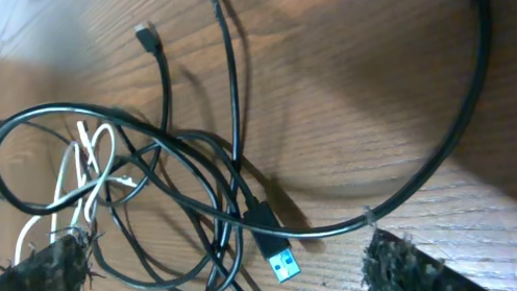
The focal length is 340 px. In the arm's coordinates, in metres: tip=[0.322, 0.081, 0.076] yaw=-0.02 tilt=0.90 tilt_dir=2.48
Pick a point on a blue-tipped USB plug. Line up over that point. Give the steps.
Blue-tipped USB plug: at (280, 262)
Going straight down, the gripper lands at: (349, 227)
Gap right in the picture: about -0.038 m
Gap up in the picture: about -0.023 m
Picture right, in the arm's axes = (cos(yaw), sin(yaw)) = (cos(-0.02), sin(-0.02)) = (1.000, -0.020)
Picture up, in the arm's axes = (-sin(yaw), cos(yaw)) = (0.020, 1.000)
Move = gap right * picture right + gap up * picture up = -0.038 * (1.000, -0.020) + (-0.023) * (0.020, 1.000) = (-0.038, -0.022) m
New position = tip + move = (0.322, 0.081) + (-0.038, -0.022) = (0.284, 0.059) m
Distance to move = sqrt((-0.038)^2 + (-0.022)^2) = 0.044 m
Already lined up (within 0.02 m)? 0.044 >= 0.02, so no
